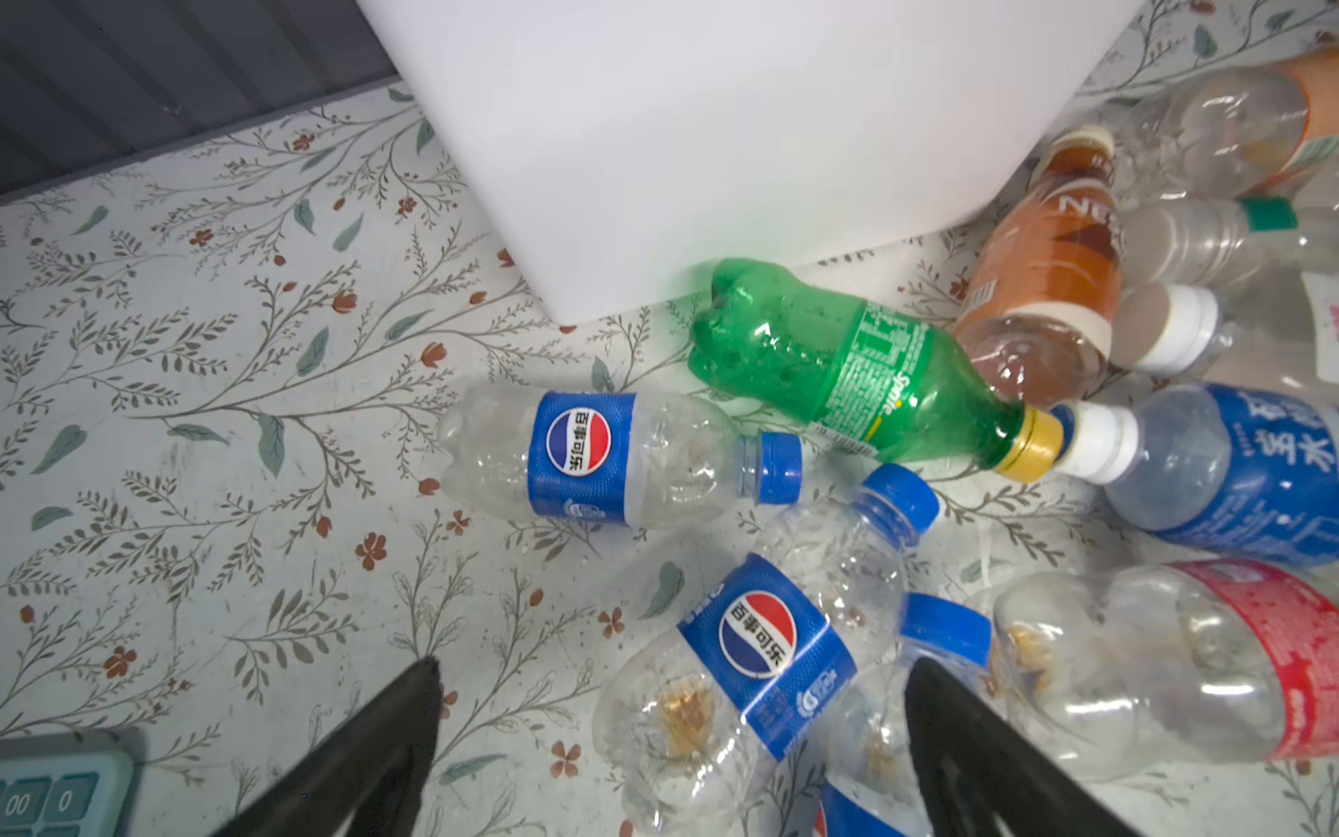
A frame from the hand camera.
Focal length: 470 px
Looking at the blue label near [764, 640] and the green bottle, the one that is larger in real life is the green bottle.
In image terms, the vertical direction the green bottle must move to reach the blue label is down.
